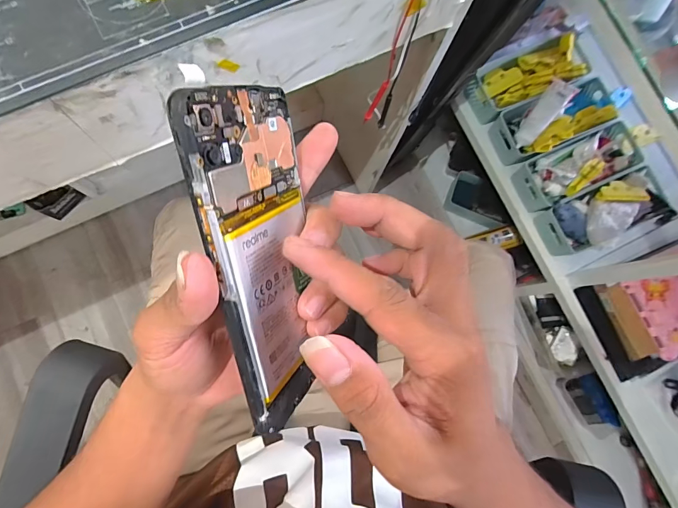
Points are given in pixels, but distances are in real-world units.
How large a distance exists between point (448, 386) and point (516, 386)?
1058 millimetres

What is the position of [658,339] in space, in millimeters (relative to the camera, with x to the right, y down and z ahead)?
(609, 165, 739)

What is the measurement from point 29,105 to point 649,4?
3.539 feet

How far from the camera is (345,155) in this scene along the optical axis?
1057mm

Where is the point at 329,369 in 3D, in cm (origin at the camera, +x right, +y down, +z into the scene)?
(-0.4, 4.6, 14.7)

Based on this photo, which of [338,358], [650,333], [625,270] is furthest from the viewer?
[650,333]

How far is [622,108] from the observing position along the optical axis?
81.3 cm

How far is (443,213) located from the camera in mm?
1078

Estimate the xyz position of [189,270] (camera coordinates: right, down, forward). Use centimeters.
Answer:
(-5.4, 0.6, 13.3)

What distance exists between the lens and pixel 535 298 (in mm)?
1005

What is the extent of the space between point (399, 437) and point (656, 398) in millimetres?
907

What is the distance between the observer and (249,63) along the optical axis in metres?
0.353

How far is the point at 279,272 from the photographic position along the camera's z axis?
18.2 centimetres

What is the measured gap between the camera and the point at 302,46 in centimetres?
37.1

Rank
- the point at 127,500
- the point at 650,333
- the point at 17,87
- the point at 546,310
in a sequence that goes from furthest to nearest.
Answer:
the point at 546,310, the point at 650,333, the point at 17,87, the point at 127,500

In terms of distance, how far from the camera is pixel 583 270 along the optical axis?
0.756 m

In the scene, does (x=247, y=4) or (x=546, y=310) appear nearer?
(x=247, y=4)

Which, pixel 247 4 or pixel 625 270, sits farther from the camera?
pixel 625 270

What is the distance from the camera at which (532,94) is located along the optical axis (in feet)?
2.573

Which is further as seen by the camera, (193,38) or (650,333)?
(650,333)

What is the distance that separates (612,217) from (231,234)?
2.546ft

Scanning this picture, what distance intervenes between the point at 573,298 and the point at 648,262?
0.178 meters

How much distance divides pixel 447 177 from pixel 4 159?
37.91 inches
